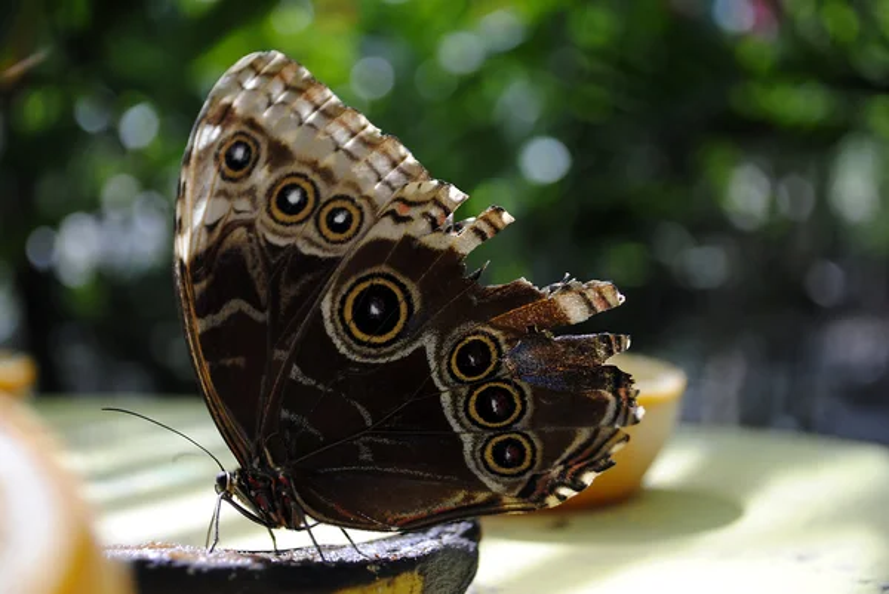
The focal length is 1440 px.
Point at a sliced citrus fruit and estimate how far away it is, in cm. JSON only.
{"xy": [643, 434], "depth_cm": 32.2}
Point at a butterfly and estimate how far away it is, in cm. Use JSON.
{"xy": [371, 328], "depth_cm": 26.2}
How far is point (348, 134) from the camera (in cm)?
26.2
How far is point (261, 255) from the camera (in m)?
0.260
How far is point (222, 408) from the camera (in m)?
0.259
